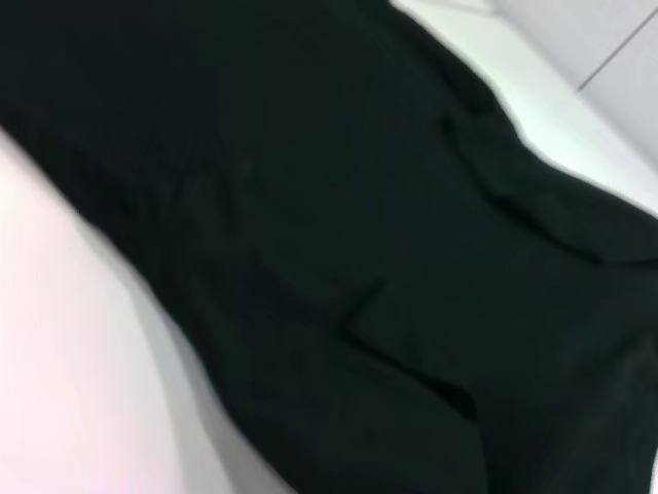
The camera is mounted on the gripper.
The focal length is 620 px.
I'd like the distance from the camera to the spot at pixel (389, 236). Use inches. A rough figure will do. roughly 15 in
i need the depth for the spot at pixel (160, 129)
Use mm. roughly 330 mm
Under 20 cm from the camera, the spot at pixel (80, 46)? no
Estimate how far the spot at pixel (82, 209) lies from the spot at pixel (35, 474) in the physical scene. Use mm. roughly 117 mm
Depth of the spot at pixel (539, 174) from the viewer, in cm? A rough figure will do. roughly 55 cm
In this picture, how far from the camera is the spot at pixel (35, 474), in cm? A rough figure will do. roughly 19 cm
